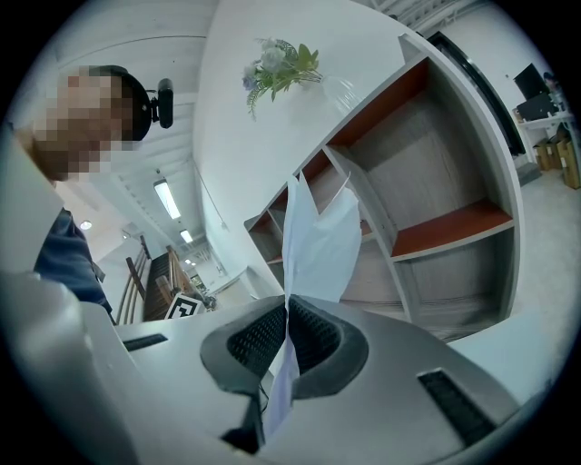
<question>Looking at this photo, what's the depth of point (378, 127)? Tell me briefly.</question>
<answer>Depth: 24.7 cm.</answer>
<question>Please report the distance between the lens and point (184, 175). Tell me briefly.</question>
<answer>191.8 cm from the camera.</answer>
<question>Point (308, 160) or point (359, 279): which one is farther away from the camera? Tell me briefly.</question>
<answer>My answer is point (359, 279).</answer>
<question>what depth is point (222, 135) at
Tell me briefly.</question>
<answer>The depth is 76.9 cm.</answer>
<question>Is the separation between point (336, 325) and the camera under 3 cm?</question>
<answer>No</answer>
<question>Work out how far point (222, 135) is from point (359, 279). Tell me briefly.</question>
<answer>roughly 114.5 cm</answer>
<question>What is the distance between the camera and point (349, 163)? Tell me briefly.</question>
<answer>Depth: 27.4 cm.</answer>
